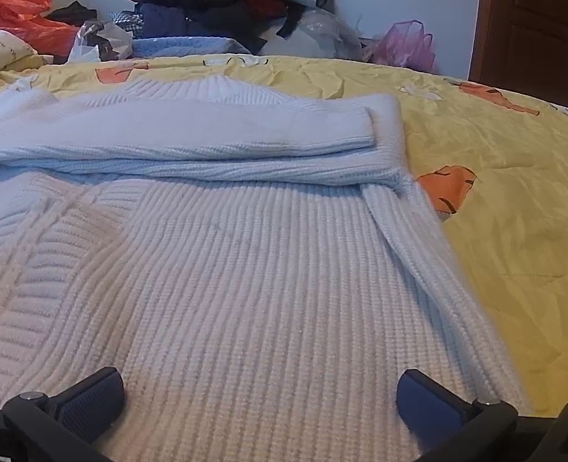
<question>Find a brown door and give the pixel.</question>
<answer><560, 3></answer>
